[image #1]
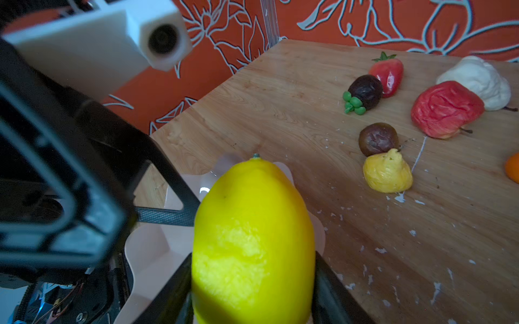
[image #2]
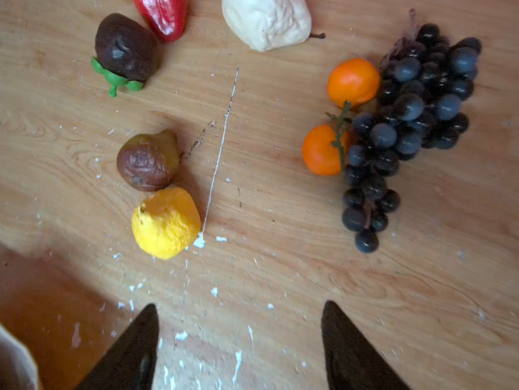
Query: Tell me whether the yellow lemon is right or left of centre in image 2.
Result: left
